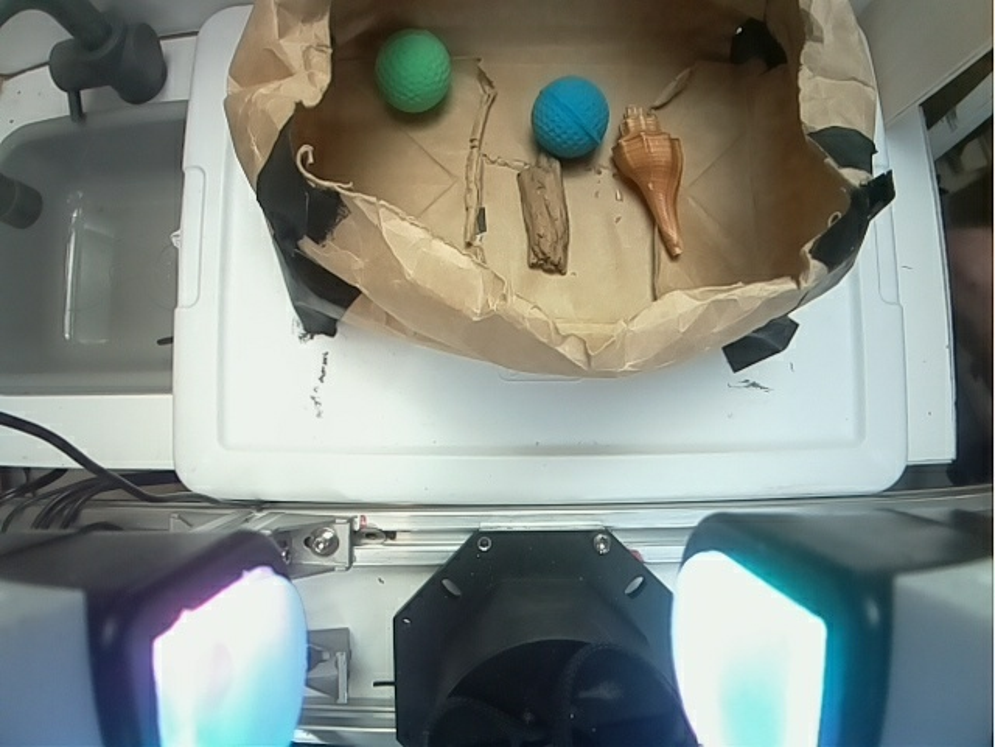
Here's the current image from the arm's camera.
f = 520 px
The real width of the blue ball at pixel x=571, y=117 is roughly 4 centimeters.
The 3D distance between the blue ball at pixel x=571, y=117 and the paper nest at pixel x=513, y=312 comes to 15 centimeters.
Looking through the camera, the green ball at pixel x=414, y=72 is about 26 centimeters away.
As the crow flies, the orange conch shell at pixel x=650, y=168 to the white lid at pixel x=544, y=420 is 14 centimeters.
